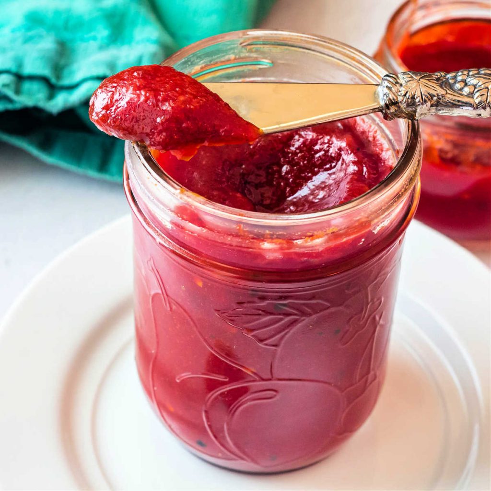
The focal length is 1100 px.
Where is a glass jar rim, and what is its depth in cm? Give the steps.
Position in the image: (285, 218)
Edge pixels: (125, 149), (417, 137)
Size in pixels = sqrt((417 - 125)^2 + (149 - 137)^2) = 292 px
Real size ≈ 6.5 cm
Distance from the camera = focal length * real size / size in pixels = 1100 * 6.5 / 292 = 24.5 cm
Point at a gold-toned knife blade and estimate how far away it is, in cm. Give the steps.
Position in the image: (295, 102)
Edge pixels: (205, 85), (379, 102)
Size in pixels = sqrt((379 - 205)^2 + (102 - 85)^2) = 175 px
Real size ≈ 4.0 cm
Distance from the camera = focal length * real size / size in pixels = 1100 * 4.0 / 175 = 25.1 cm
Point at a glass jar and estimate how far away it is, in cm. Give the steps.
Position in the image: (268, 284)
Edge pixels: (248, 470), (292, 33)
Size in pixels = sqrt((292 - 248)^2 + (470 - 33)^2) = 439 px
Real size ≈ 10.6 cm
Distance from the camera = focal length * real size / size in pixels = 1100 * 10.6 / 439 = 26.6 cm
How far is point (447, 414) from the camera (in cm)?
31.8
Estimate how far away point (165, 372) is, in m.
0.284
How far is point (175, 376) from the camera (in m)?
0.281
